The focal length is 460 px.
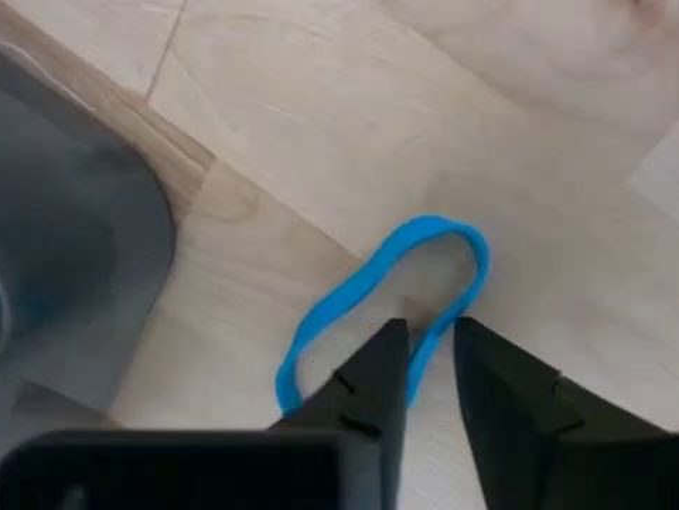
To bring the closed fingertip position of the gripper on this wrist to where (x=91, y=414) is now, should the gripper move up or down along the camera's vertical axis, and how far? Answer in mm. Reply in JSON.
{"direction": "down", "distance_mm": 20}

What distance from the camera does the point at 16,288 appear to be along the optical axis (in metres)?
0.109

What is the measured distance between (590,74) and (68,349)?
12.0 cm

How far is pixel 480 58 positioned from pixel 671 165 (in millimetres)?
34

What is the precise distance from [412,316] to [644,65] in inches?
2.15

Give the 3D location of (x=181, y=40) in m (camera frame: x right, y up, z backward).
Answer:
(-0.025, 0.035, -0.077)

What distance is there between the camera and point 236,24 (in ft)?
0.244

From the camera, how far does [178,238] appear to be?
0.300 ft

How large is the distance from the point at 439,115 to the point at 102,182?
0.067 metres

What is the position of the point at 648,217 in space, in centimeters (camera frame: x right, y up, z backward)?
(5.0, 0.6, -6.9)

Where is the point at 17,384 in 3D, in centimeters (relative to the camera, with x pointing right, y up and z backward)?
(-7.7, -3.1, -11.8)

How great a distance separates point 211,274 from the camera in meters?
0.090

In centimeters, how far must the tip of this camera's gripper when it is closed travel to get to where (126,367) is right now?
7.0

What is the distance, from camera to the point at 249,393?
0.101m

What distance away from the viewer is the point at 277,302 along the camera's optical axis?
0.299 ft

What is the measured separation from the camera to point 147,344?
101mm

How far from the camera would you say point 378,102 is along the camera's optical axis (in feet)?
0.236

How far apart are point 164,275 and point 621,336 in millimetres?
87

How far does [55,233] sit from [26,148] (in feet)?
0.057

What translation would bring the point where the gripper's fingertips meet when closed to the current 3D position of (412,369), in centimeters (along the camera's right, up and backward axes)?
(-0.7, -0.3, 2.1)

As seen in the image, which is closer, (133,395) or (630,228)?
(630,228)

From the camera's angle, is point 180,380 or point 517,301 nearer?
point 517,301

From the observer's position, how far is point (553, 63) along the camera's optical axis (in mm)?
65

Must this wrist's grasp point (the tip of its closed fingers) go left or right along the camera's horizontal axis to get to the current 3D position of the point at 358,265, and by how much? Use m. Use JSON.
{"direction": "left", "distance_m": 0.018}

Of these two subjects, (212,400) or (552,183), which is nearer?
(552,183)
